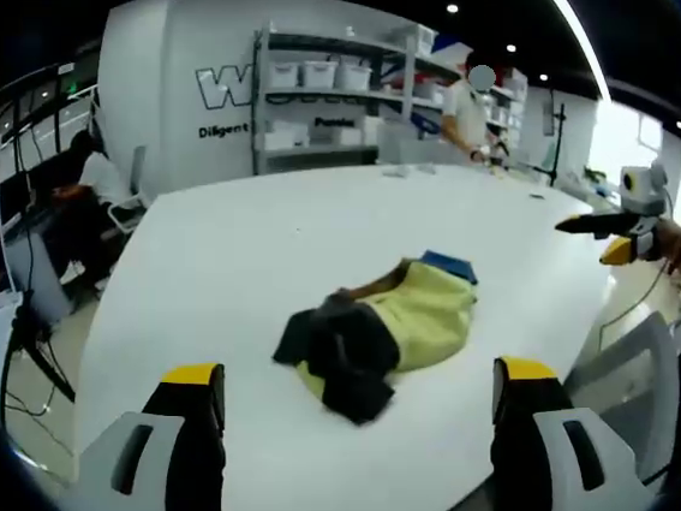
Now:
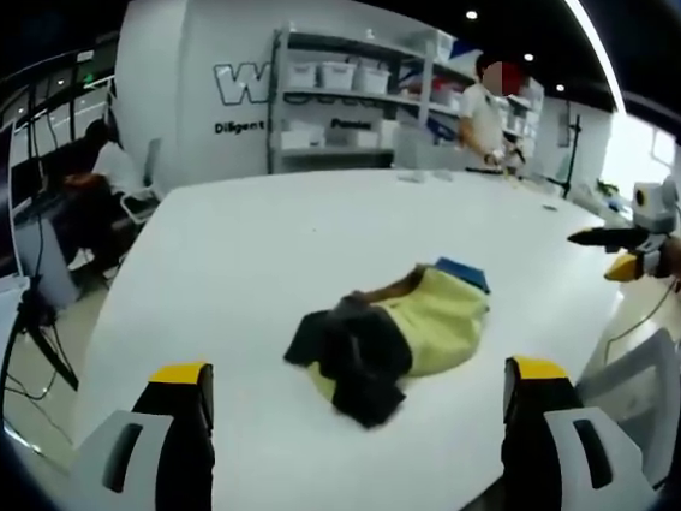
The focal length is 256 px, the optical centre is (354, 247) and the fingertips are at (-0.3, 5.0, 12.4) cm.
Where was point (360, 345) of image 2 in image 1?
[344, 343]
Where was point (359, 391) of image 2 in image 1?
[348, 388]
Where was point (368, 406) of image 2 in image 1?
[358, 403]
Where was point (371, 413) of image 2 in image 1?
[361, 409]
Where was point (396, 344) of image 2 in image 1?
[383, 340]
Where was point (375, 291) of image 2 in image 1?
[361, 287]
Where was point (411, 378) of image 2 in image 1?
[399, 372]
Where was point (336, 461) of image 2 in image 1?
[329, 459]
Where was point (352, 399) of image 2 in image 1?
[341, 397]
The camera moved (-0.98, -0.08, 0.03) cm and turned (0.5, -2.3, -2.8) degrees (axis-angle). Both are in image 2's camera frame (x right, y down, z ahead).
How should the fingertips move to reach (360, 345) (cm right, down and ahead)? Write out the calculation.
In image 1: (344, 343)
Lens distortion: small
Corrected for the turn = (344, 343) rotated by (-0.5, 2.3, 2.8) degrees = (350, 345)
Parallax in x = 350 − 360 = -10 px
Pixels from centre = 350 − 354 = -4 px
Depth = (focal length × move right − pixels from centre × move ahead) / parallax = (256 × (-0.98) − (-4) × 0.03) / (-10) = (-250.88 − (-0.12)) / (-10) = -250.76 / (-10) = 25.1 cm
Right of the camera ≈ 0.6 cm
Down from the camera ≈ 10.2 cm
Offset = (right, down, depth) − fingertips = (0.6, 10.2, 25.1) − (-0.3, 5.0, 12.4) = (0.9, 5.2, 12.7) cm
Is that point where the fingertips would close? no
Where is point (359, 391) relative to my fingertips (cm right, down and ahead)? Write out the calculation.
In image 1: (348, 388)
Lens distortion: too large to triangulate
Depth by eye ≈ 21.8 cm
Right of the camera ≈ 0.5 cm
Down from the camera ≈ 13.9 cm
Offset = (right, down, depth) − fingertips = (0.5, 13.9, 21.8) − (-0.3, 5.0, 12.4) = (0.8, 8.9, 9.4) cm
Is that point where the fingertips would close? no
